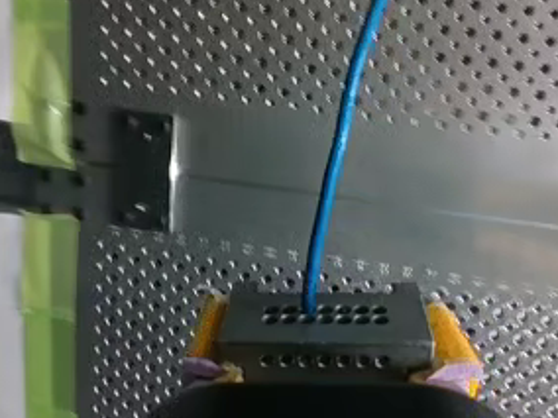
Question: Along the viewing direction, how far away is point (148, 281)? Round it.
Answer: 0.54 metres

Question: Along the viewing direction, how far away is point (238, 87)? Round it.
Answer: 0.50 metres

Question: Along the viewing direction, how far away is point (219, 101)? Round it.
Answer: 0.50 metres

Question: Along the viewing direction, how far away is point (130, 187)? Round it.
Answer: 0.52 metres

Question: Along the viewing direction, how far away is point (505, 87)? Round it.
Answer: 0.45 metres

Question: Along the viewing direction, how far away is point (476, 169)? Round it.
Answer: 0.47 metres

